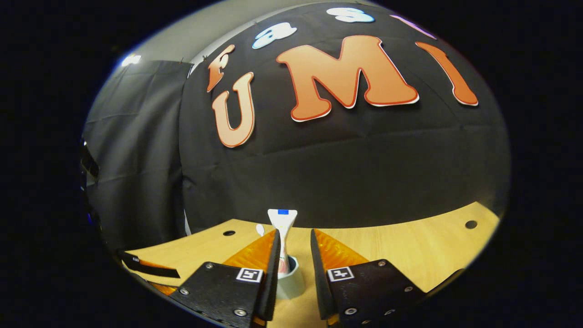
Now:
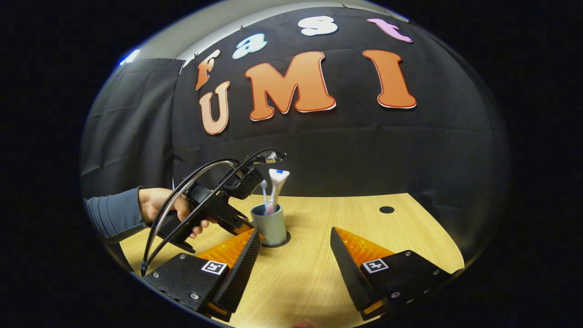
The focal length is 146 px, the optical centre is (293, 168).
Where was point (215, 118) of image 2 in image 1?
[234, 124]
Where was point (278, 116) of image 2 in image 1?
[339, 113]
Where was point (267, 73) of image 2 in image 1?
[310, 56]
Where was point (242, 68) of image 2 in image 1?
[270, 55]
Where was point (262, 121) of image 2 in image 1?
[312, 121]
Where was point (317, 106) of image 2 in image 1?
[397, 99]
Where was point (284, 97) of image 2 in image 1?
[345, 85]
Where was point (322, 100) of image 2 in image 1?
[401, 90]
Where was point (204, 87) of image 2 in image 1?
[218, 87]
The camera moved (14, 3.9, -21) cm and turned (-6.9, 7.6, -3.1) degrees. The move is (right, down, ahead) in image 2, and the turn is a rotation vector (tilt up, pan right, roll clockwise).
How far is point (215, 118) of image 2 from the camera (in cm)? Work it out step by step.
Match in image 1: (234, 124)
Lens distortion: too large to triangulate
Estimated depth ≈ 65.1 cm
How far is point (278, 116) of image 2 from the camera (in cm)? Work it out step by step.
Match in image 1: (339, 113)
Lens distortion: too large to triangulate
Estimated depth ≈ 52.8 cm
